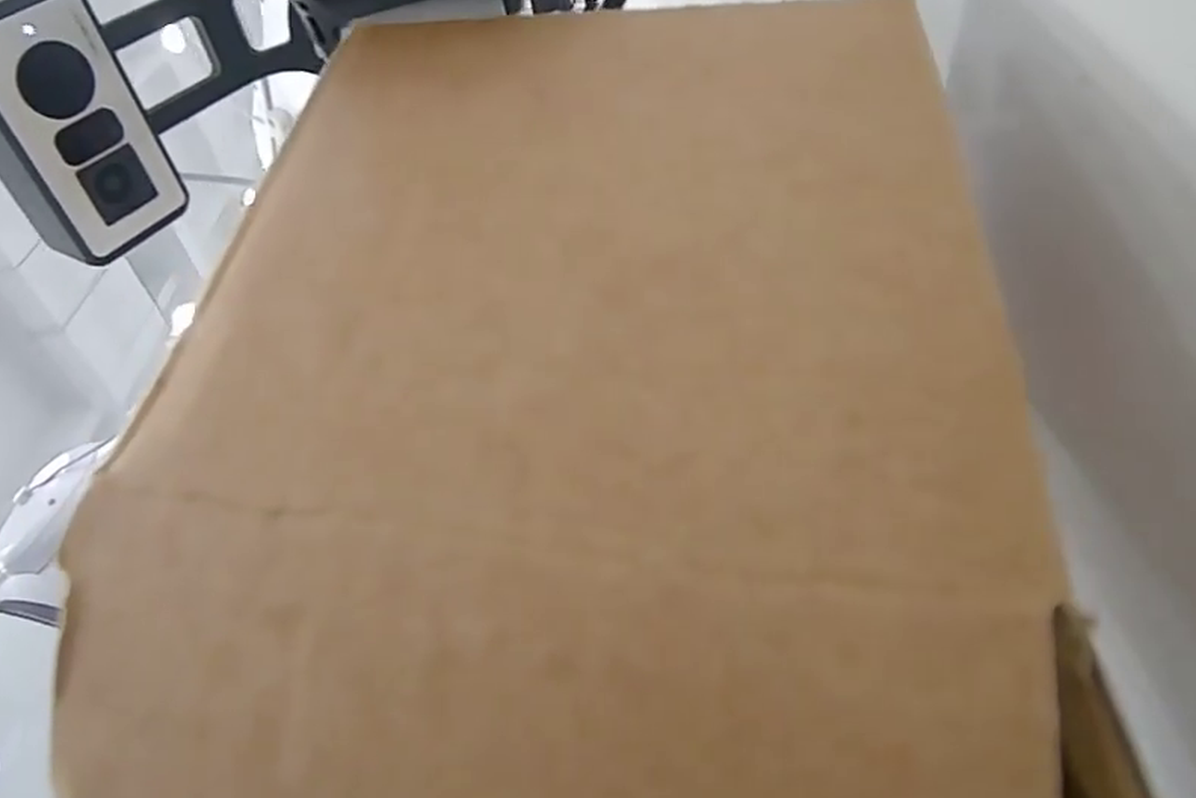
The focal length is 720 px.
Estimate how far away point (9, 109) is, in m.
0.164
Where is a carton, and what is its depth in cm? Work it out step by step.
Pixel: (562, 514)
Edges: (61, 562), (1060, 562)
Size in pixels = 1060 − 61 = 999 px
True size ≈ 7.9 cm
Depth = focal length × true size / size in pixels = 720 × 7.9 / 999 = 5.7 cm
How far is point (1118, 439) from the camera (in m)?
0.083
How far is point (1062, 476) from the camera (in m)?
0.097
